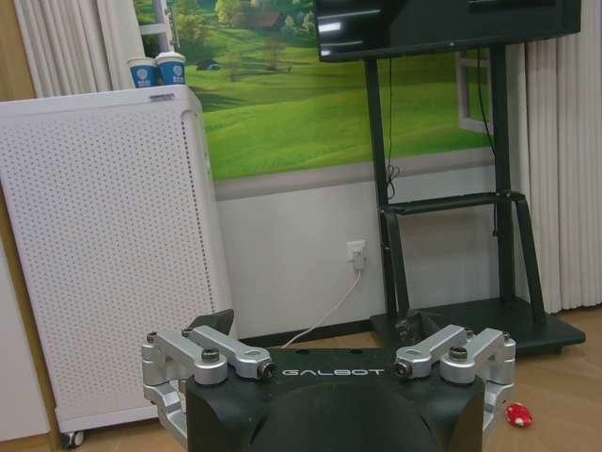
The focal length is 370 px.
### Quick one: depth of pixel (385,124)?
It's roughly 1.580 metres from the lens.

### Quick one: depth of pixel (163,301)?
It's roughly 1.123 metres from the lens.

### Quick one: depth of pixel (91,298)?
It's roughly 1.098 metres from the lens.

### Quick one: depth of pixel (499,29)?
It's roughly 1.320 metres from the lens.

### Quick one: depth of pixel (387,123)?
It's roughly 1.580 metres from the lens.

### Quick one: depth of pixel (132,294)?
It's roughly 1.109 metres from the lens.

